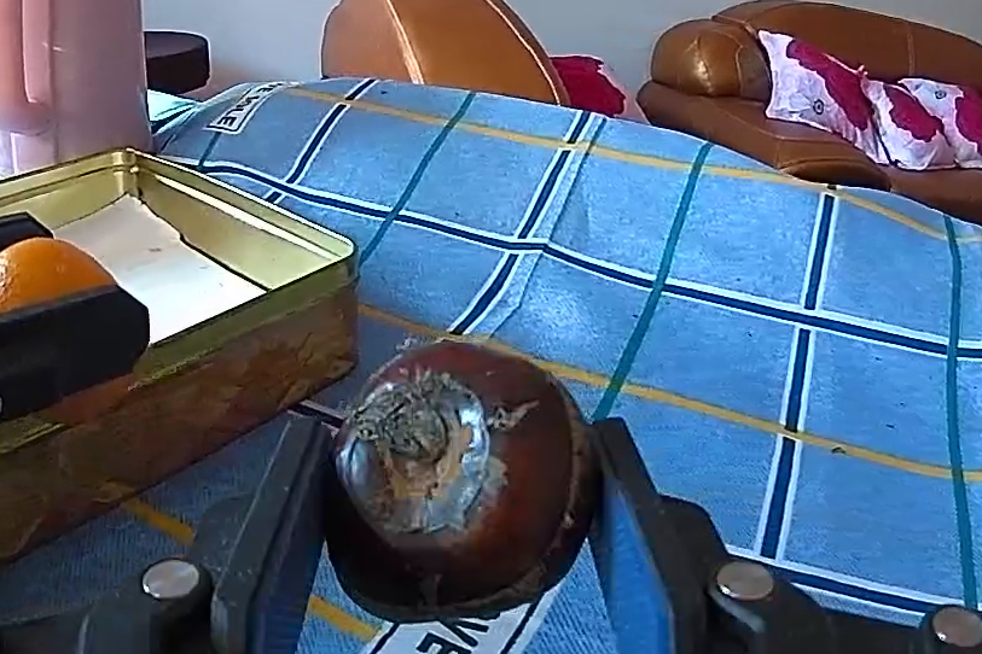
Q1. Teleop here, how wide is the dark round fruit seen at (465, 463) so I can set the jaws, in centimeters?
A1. 3.8 cm.

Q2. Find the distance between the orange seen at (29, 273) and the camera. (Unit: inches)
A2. 5.3 in.

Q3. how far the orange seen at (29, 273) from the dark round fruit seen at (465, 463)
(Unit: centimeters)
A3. 9.9 cm.

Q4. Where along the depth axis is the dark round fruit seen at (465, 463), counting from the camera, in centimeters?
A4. 9.9 cm.

